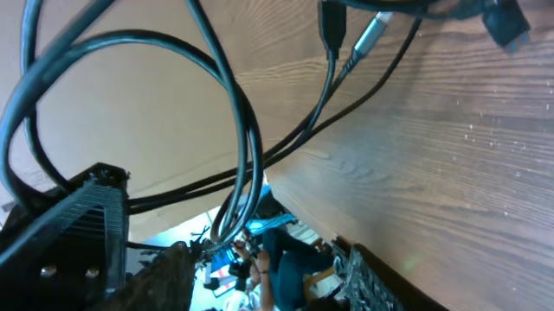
Of the pair the spot at <437, 38> and the spot at <235, 70>, the one farther out is the spot at <235, 70>.
Of the pair the spot at <65, 250> and the spot at <414, 140>, the one farther out is the spot at <414, 140>.
Of the pair the spot at <402, 152> and the spot at <149, 228>, the one farther out is the spot at <149, 228>.
The range from the camera to the spot at <478, 279> is 294 millimetres.
Going straight from the spot at <437, 38> to the spot at <414, 140> covers 105 millimetres.
